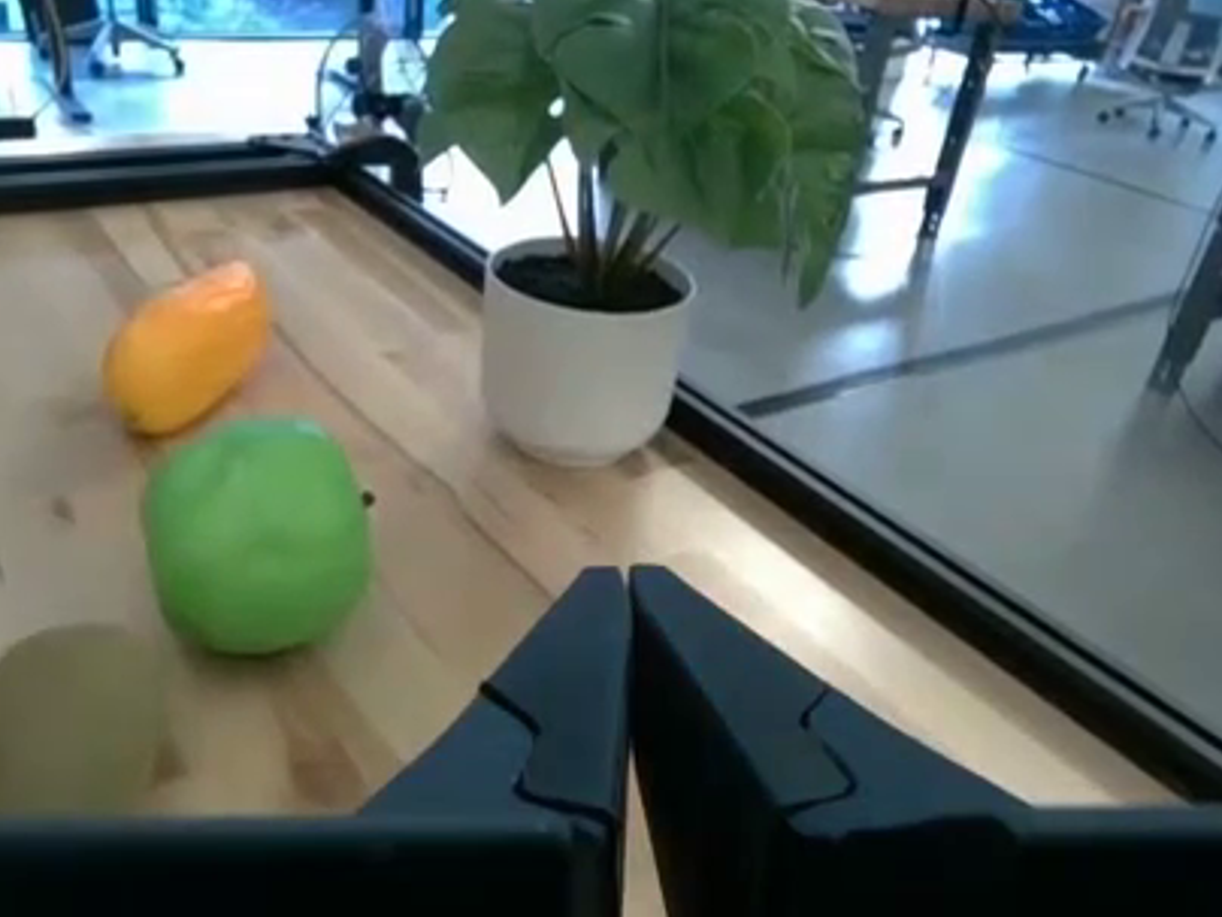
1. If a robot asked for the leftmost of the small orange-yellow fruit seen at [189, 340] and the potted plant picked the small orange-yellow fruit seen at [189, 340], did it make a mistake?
no
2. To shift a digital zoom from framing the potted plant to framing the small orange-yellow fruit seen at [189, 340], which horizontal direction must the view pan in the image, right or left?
left
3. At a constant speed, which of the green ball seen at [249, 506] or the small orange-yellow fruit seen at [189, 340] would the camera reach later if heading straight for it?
the small orange-yellow fruit
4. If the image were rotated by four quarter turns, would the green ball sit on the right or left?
left
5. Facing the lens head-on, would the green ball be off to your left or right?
right
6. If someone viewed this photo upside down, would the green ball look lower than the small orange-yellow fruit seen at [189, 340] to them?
no
